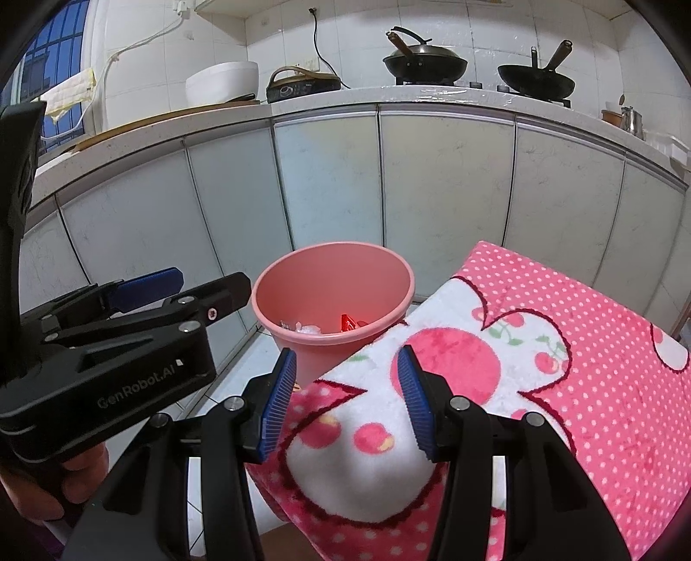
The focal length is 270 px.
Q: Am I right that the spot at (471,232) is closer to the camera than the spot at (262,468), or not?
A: No.
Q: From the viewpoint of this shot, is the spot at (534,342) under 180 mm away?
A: No.
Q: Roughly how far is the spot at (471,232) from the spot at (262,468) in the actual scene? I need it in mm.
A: About 801 mm.
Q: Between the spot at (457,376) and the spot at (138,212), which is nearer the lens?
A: The spot at (457,376).
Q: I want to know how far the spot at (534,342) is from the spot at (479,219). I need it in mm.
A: About 575 mm.
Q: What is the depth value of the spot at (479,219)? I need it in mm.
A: About 716 mm.
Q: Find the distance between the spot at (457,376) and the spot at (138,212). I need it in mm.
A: About 653 mm.
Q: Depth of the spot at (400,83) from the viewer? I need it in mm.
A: About 741 mm.
